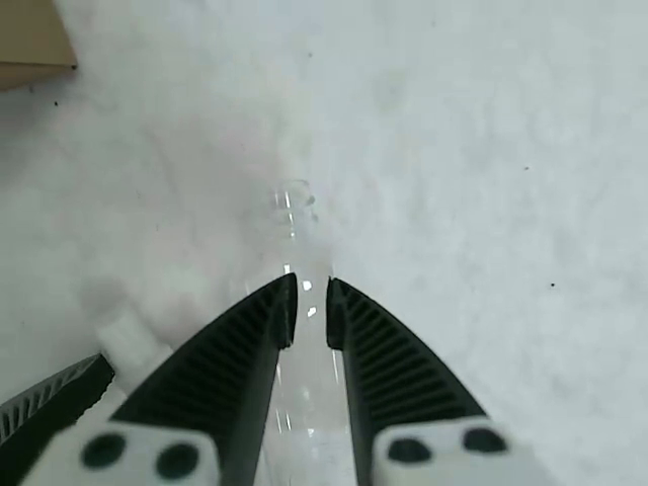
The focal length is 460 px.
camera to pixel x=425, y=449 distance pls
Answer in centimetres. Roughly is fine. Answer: about 8 centimetres
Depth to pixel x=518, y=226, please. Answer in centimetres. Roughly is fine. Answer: about 16 centimetres
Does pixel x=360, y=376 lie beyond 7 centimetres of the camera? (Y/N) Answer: Y
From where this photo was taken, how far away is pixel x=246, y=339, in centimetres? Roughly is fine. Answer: about 11 centimetres
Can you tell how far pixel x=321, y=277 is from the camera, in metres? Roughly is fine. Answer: about 0.17 metres
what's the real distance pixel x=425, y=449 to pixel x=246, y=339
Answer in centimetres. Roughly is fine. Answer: about 5 centimetres
